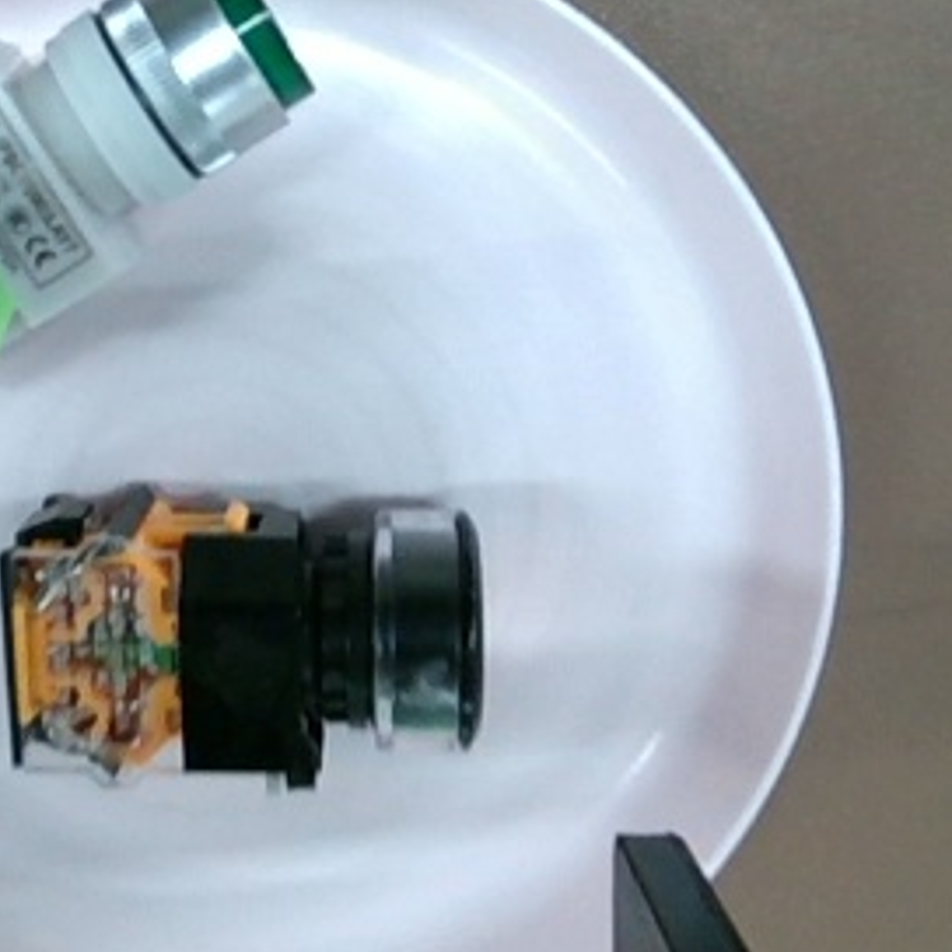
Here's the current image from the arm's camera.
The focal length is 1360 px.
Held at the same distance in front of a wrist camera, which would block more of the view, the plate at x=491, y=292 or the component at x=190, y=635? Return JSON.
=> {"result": "the plate"}
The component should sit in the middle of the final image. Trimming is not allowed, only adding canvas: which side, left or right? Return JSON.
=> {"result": "left"}
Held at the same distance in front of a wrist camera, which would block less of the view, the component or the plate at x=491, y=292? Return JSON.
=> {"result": "the component"}
